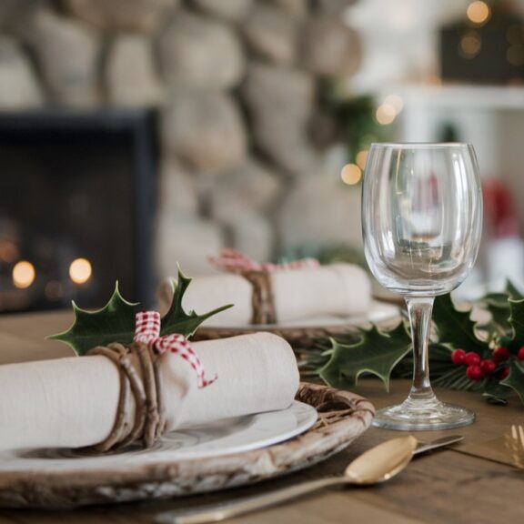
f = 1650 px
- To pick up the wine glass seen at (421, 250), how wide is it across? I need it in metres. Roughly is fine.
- About 0.08 m across.
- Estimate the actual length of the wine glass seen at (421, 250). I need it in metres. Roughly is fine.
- It measures roughly 0.20 m.
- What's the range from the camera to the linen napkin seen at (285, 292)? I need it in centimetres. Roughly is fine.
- Looks like 146 cm.
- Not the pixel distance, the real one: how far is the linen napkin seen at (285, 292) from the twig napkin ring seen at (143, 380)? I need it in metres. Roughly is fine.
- About 0.41 m.
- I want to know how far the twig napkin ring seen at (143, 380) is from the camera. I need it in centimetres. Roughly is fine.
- I'd say 105 cm.
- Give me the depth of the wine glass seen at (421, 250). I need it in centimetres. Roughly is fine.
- Looks like 116 cm.
